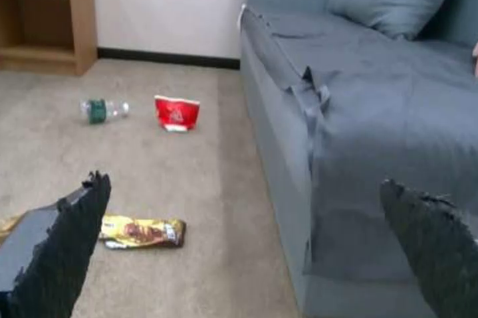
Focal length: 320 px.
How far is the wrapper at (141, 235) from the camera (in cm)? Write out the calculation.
Physical span ≈ 6.1 cm
Opposite edges: (141, 247), (143, 219)
Span in pixels = √((143 − 141)² + (247 − 219)²) = 28 px
Distance from the camera = focal length × physical span ÷ span in pixels = 320 × 6.1 ÷ 28 = 69.7 cm
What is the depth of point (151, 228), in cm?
73.4
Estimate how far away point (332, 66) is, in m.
0.604
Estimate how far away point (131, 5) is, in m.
1.746
